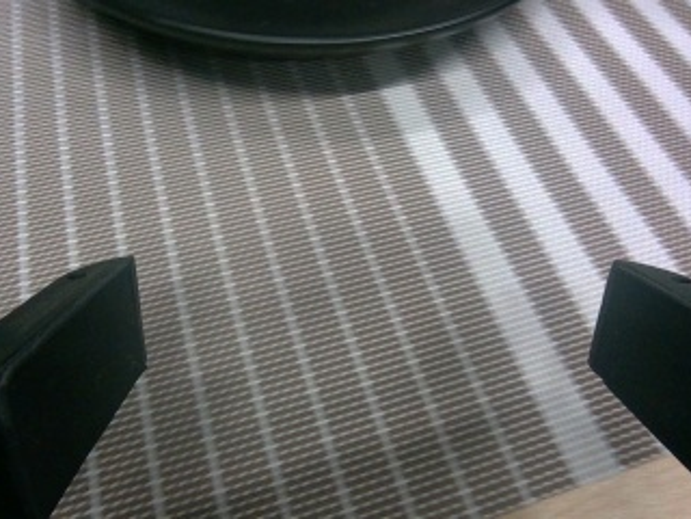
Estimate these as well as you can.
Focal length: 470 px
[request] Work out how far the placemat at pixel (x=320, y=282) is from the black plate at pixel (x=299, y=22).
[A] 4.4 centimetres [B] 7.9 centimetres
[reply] [B] 7.9 centimetres
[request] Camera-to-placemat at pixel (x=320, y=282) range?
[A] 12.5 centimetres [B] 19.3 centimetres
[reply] [A] 12.5 centimetres
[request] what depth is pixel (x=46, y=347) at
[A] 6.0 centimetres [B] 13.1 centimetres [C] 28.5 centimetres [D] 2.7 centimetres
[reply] [A] 6.0 centimetres
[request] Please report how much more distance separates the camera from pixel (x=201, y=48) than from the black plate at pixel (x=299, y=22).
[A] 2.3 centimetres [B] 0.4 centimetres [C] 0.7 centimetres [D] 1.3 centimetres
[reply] [A] 2.3 centimetres
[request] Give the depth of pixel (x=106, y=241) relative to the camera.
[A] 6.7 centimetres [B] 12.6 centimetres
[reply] [B] 12.6 centimetres
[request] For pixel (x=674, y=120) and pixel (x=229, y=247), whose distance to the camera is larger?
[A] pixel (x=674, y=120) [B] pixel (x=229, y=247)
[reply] [A] pixel (x=674, y=120)
